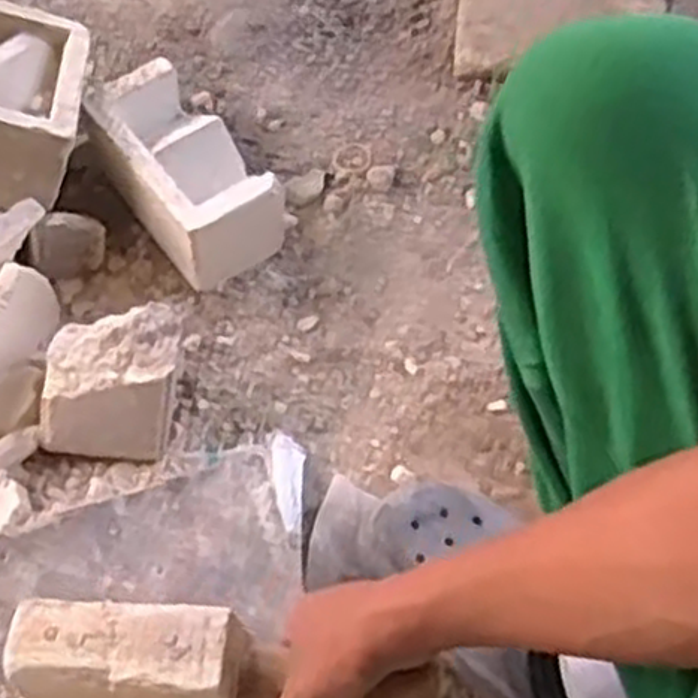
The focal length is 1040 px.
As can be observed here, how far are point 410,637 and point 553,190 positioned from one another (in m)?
0.23

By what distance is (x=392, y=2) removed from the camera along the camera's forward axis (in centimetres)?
113.9

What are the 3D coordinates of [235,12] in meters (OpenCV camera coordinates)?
(-0.126, -0.374, 1.116)

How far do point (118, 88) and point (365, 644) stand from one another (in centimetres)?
59.6

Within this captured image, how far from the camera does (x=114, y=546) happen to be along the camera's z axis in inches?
29.62

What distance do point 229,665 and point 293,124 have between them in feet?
1.97

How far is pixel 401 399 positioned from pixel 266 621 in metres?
0.24

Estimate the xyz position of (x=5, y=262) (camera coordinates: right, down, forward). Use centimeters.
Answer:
(-30.0, -7.5, 87.2)

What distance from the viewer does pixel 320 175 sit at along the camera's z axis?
3.261ft

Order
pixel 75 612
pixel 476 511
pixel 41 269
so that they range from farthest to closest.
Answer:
pixel 41 269, pixel 476 511, pixel 75 612

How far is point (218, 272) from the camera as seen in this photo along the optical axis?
946 mm

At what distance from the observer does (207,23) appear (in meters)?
1.10

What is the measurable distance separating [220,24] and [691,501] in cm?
83.3

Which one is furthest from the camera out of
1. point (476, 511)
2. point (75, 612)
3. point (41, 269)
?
point (41, 269)

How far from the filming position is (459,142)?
1.02 meters

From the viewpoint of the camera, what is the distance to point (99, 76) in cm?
109.5

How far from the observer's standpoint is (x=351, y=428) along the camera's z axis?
88.7 centimetres

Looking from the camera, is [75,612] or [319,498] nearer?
[75,612]

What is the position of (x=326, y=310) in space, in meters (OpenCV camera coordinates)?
(-0.023, -0.037, 0.946)

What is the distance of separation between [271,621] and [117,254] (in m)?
0.41

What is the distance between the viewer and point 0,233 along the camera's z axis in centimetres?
86.7
